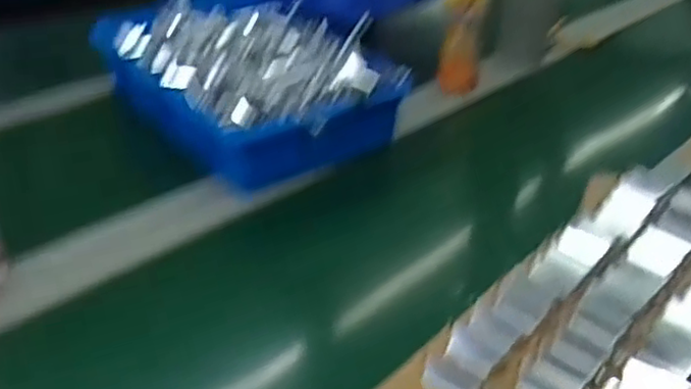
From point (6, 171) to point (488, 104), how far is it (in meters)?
0.83

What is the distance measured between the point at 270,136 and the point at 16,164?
392 mm

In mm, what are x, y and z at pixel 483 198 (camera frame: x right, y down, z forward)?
(285, 8, 1423)

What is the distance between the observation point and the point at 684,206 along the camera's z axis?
86.5 cm

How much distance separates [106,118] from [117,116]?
19 mm

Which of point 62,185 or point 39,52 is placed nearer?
point 62,185

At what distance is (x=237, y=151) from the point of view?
85.9 centimetres

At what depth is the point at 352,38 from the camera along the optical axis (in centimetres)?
102.2

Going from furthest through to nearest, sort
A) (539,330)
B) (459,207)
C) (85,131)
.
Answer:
(459,207) → (85,131) → (539,330)

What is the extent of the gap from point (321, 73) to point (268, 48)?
89 mm

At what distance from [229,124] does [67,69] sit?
1.05m

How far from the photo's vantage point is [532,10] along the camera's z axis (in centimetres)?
136.7

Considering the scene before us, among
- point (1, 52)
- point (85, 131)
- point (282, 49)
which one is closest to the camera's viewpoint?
point (282, 49)

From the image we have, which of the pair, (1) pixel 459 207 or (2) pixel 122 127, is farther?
(1) pixel 459 207

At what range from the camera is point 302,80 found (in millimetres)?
946

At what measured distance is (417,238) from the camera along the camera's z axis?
141.9 centimetres

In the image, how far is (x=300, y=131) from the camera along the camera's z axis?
864 millimetres

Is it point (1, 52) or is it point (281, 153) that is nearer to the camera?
point (281, 153)

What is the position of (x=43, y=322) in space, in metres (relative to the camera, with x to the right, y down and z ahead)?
(-0.337, 0.143, 0.800)

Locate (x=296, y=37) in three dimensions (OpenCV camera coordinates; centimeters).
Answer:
(-6.9, -22.2, 101.2)

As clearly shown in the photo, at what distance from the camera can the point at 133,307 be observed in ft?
2.85

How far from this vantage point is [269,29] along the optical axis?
3.365ft

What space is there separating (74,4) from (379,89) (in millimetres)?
1055
